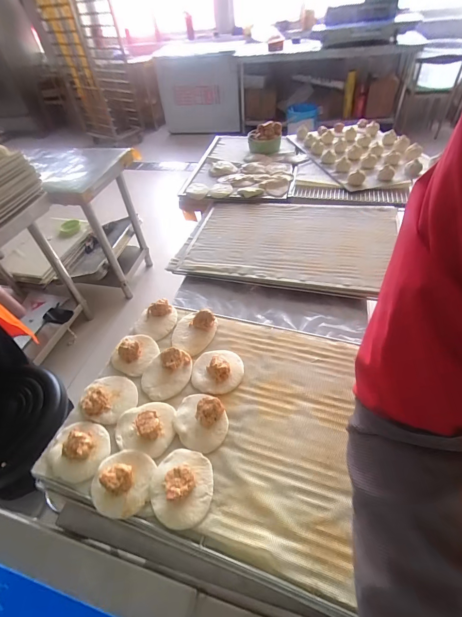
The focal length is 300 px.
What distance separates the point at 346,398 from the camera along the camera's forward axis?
522mm

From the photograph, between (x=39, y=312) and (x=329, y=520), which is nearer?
(x=329, y=520)

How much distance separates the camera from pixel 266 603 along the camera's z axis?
39.3 cm

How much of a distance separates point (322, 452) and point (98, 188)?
1.58 m

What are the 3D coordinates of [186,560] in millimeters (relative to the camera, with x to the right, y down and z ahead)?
(-65, 368, 441)

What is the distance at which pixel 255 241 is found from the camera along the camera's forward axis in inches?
36.18

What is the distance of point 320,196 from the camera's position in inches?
40.87

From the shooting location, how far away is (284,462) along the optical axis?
0.47m

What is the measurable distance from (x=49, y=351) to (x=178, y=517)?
59.25 inches

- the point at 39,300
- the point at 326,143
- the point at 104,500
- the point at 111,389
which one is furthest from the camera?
the point at 39,300

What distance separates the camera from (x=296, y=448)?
0.48 metres

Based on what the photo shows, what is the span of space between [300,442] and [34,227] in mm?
1441

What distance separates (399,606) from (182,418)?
352 mm

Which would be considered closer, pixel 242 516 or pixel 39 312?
pixel 242 516

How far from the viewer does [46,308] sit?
5.832 ft

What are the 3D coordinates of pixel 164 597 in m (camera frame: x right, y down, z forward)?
(-0.085, 0.369, 0.385)

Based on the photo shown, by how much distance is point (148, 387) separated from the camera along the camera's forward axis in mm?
565

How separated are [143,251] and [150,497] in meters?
1.80

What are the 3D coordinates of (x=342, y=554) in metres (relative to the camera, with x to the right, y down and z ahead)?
(0.142, 0.312, 0.383)

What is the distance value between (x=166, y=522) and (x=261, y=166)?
1.22m

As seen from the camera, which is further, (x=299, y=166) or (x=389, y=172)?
(x=299, y=166)

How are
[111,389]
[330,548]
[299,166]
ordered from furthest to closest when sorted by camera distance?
[299,166] → [111,389] → [330,548]

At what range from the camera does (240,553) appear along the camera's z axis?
1.291 feet
